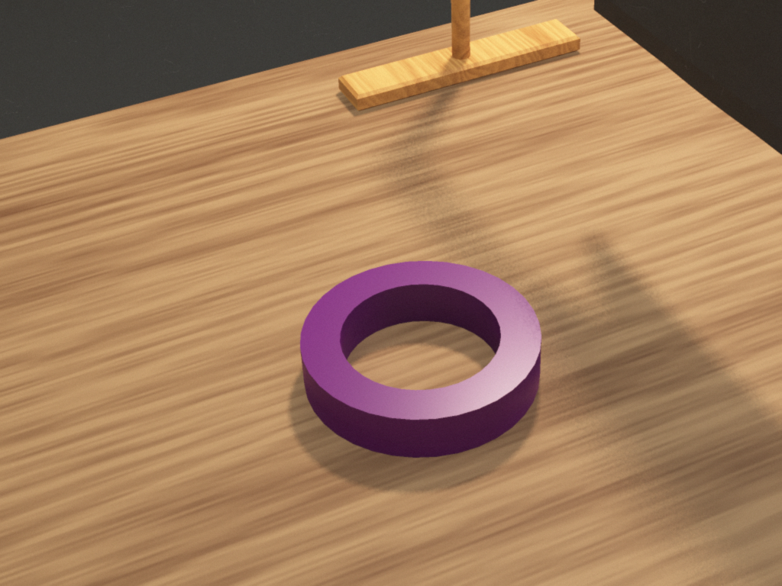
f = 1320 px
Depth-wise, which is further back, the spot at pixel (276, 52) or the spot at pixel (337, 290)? I think the spot at pixel (276, 52).
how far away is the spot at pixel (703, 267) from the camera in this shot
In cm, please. About 69.3 cm from the camera.
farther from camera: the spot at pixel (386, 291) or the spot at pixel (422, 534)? The spot at pixel (386, 291) sits farther back.
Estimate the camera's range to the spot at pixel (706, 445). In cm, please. Depth: 59.4 cm.
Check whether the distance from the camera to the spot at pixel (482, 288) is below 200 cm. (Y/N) Y
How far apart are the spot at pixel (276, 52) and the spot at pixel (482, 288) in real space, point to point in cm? I get 212.8 cm.
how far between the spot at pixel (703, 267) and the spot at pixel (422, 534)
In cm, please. Straight line: 23.1 cm.
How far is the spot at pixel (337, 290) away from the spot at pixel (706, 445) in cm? I get 19.1 cm.
